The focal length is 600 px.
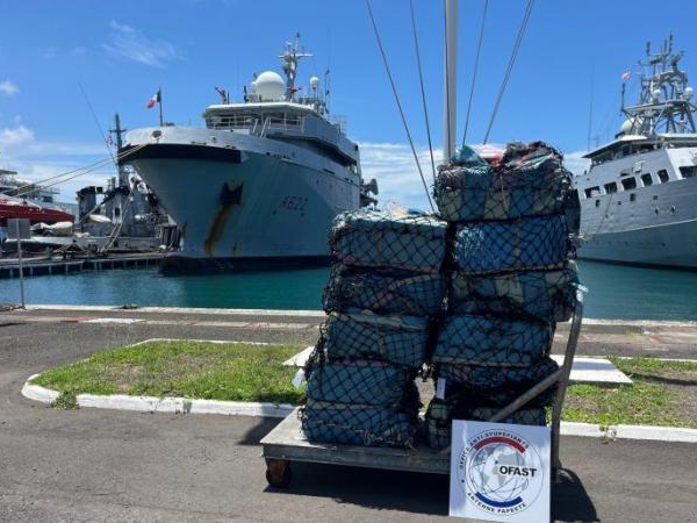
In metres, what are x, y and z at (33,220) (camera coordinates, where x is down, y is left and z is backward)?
(-4.88, 37.31, -69.95)

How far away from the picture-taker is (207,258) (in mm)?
43378

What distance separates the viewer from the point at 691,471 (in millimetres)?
4801

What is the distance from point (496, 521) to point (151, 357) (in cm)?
619

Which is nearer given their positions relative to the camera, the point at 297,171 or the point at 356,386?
the point at 356,386

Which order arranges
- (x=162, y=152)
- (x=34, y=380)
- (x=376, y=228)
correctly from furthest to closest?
(x=162, y=152), (x=34, y=380), (x=376, y=228)

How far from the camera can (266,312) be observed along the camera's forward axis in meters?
15.1

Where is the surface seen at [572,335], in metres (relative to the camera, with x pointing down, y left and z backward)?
(0.51, -1.56, -4.22)

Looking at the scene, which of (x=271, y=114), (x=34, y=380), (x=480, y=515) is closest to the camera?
(x=480, y=515)

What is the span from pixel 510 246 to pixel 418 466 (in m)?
1.71

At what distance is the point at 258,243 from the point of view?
44.3m

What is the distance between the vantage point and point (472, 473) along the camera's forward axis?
4.04 m

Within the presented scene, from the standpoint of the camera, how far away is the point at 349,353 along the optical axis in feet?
15.1

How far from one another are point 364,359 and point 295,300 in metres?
25.5

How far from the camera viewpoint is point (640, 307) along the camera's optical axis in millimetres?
27058

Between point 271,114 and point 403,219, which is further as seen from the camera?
point 271,114

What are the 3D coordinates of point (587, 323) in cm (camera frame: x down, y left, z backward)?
(129, -497, -1261)

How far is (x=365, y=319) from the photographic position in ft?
14.8

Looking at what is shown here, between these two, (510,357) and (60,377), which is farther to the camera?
(60,377)

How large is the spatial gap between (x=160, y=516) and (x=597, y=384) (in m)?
5.30

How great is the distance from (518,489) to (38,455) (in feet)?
13.2

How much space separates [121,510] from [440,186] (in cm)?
328

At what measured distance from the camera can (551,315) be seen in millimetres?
4410
